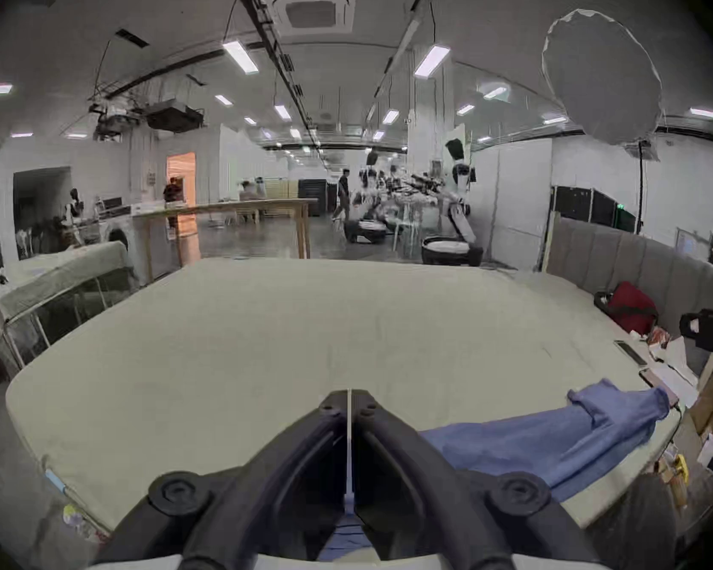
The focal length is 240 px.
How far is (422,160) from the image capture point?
5310mm

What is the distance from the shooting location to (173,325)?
50.1 cm

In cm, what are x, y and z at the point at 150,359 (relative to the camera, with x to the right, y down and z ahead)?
(-42.3, 15.4, 36.6)

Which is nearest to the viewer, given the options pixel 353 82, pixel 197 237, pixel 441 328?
pixel 441 328

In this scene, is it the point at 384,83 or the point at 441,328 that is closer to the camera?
the point at 441,328

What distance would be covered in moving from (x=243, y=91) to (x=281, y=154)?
2.568 metres

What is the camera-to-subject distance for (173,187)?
17.792 feet

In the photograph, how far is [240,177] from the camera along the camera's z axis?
669.1cm

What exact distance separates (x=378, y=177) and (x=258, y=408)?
152.24 inches

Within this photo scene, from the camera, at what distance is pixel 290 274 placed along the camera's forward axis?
3.004 ft

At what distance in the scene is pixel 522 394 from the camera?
1.108ft

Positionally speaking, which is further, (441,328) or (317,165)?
(317,165)

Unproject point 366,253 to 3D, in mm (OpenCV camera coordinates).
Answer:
(139, -452, 3401)

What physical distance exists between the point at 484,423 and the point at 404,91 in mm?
8044

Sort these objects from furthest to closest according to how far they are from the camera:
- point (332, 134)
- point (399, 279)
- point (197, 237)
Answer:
point (332, 134) > point (197, 237) > point (399, 279)

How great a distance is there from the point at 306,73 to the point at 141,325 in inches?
325.63

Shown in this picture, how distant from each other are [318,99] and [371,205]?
5991 millimetres

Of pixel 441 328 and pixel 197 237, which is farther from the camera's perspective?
pixel 197 237

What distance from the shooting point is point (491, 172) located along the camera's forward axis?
9.998ft

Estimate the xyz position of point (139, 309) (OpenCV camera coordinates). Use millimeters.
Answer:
(-680, 77, 557)

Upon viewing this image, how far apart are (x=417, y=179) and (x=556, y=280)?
1698 millimetres

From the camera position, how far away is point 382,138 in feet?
23.673

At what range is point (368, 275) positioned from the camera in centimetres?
94.7
